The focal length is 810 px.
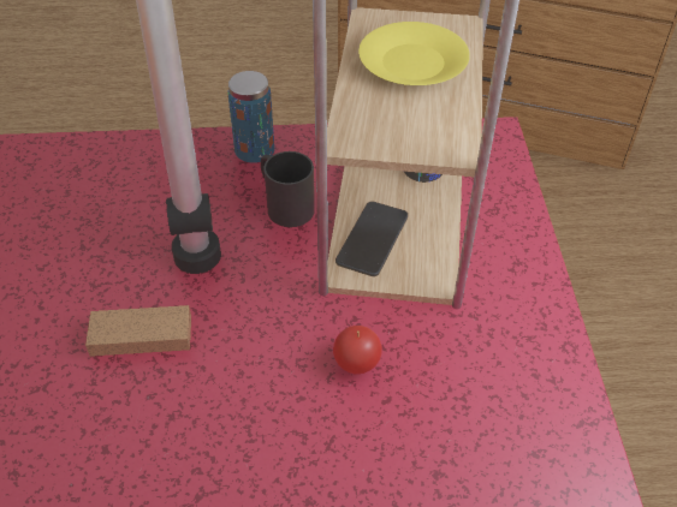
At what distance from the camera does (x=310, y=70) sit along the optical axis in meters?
2.676

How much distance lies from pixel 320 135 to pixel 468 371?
0.396 meters

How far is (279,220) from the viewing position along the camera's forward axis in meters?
1.314

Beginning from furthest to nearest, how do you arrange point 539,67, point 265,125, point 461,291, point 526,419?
point 539,67 → point 265,125 → point 461,291 → point 526,419

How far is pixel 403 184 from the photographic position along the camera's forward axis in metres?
1.371

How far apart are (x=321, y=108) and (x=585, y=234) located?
4.593 feet

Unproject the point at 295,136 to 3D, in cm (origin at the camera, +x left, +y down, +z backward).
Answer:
(7.8, -21.2, -147.4)

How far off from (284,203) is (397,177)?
217 mm

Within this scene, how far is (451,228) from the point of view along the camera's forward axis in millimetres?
1302

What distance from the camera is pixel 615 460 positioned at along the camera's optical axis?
41.13 inches

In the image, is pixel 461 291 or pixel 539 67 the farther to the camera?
pixel 539 67

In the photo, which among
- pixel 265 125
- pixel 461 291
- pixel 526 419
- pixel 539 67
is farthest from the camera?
pixel 539 67

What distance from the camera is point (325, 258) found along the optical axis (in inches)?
45.82

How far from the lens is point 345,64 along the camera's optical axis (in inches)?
45.71

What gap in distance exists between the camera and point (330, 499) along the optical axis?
1.007m

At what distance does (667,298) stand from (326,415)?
4.169ft

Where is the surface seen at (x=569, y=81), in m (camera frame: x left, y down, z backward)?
(-0.621, -0.464, -2.195)

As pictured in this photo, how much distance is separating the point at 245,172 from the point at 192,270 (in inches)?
9.61

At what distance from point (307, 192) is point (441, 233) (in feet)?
0.733

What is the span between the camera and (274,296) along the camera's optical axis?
48.20 inches

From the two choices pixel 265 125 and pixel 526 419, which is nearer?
pixel 526 419

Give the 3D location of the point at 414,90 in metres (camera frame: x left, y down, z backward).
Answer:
(-0.104, -0.224, -1.120)
